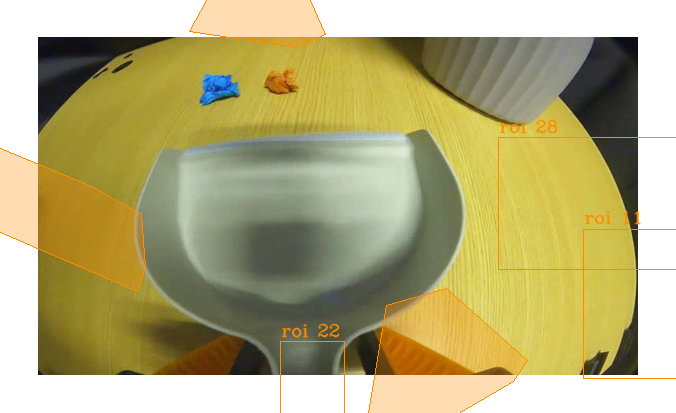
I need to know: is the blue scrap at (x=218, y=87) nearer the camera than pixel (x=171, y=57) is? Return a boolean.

true

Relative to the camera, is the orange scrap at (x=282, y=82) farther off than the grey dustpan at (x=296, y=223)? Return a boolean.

true

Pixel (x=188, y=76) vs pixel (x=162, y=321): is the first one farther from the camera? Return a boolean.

true

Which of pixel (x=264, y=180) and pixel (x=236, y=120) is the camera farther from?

pixel (x=236, y=120)

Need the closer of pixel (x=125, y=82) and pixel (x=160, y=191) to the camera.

pixel (x=160, y=191)

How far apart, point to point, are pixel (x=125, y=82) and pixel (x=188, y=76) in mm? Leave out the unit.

157

